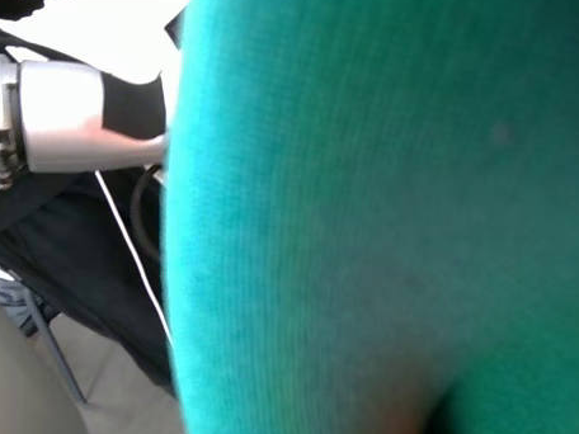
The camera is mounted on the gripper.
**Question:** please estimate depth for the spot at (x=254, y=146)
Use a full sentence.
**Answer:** The camera's distance to the spot at (x=254, y=146) comes out to 4.8 cm.

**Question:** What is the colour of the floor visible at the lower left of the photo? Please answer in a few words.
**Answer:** Greyish beige

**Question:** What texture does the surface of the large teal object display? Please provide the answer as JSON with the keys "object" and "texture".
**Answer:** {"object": "large teal object", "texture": "fine ribbed, fabric-like weave"}

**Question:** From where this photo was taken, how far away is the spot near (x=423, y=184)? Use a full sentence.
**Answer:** Looking through the camera, the spot near (x=423, y=184) is about 5.2 cm away.

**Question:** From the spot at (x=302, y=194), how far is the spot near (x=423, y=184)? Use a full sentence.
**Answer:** The vector from the spot at (x=302, y=194) to the spot near (x=423, y=184) has a length of 1.3 cm.

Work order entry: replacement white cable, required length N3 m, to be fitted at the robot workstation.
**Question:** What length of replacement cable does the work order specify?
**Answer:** The work order specifies a replacement cable length of N3 m.

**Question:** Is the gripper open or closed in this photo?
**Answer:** Whether the gripper is open or closed cannot be determined, as its jaws are not clearly visible.

